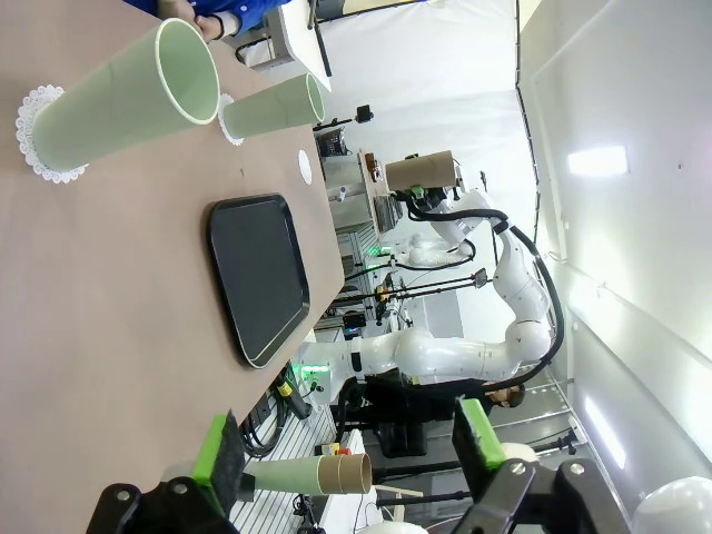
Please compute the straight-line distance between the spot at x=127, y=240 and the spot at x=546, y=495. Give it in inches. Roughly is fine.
16

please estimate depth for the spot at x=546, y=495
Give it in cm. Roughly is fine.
9

